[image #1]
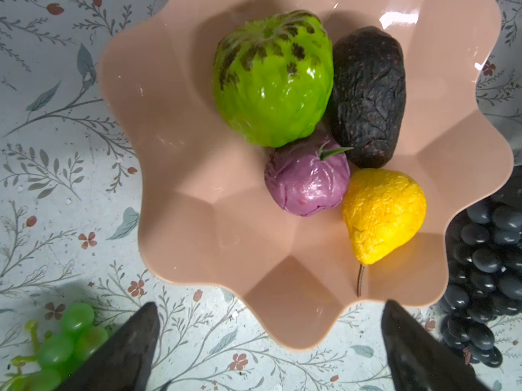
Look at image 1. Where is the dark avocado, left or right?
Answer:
right
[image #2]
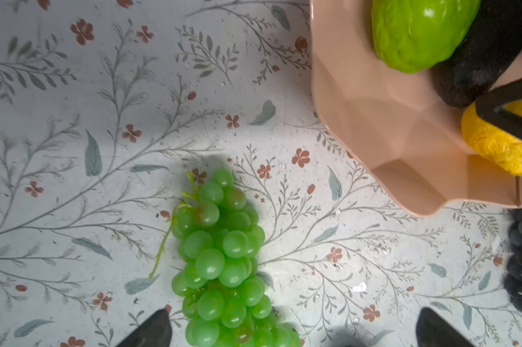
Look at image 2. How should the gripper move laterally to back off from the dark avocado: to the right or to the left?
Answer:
left
